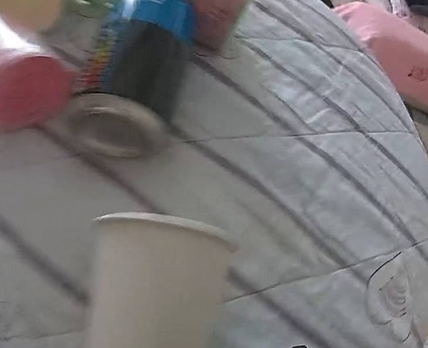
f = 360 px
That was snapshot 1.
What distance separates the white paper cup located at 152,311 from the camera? 13.9 cm.
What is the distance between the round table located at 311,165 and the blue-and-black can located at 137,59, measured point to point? 15.3 cm.
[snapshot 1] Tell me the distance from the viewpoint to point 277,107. 29.3 cm.
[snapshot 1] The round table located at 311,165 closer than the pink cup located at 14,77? No.
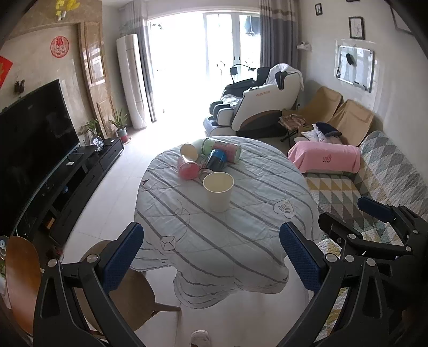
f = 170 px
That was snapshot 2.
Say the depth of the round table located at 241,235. 36.4 cm.
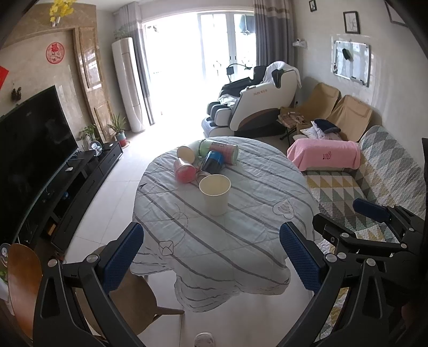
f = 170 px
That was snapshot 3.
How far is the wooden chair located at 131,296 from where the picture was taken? 42.4 cm.
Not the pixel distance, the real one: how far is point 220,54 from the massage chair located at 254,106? 149.0 cm.
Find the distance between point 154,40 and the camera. 210.8 cm.
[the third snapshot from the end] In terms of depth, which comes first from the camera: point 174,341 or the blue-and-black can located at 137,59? Point 174,341.
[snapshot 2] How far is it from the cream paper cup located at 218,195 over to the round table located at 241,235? 10.9 cm.
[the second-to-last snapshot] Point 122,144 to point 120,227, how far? 133.3 cm.
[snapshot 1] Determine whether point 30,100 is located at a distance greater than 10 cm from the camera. Yes.
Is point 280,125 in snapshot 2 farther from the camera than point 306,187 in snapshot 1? Yes.
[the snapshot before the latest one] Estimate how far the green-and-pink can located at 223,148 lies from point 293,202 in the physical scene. 28.8 cm.
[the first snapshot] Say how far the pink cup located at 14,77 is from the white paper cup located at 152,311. 15.4 cm.
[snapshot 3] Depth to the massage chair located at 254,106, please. 178.3 cm.
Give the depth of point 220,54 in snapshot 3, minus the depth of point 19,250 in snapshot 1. 215.3 cm.
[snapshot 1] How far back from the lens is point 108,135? 20.8 cm.
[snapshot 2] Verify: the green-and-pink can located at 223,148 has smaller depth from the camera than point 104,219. Yes.
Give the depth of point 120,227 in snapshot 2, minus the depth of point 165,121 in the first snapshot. 97.7 cm.
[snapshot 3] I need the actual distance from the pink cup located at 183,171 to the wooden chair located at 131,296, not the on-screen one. 50.1 cm.
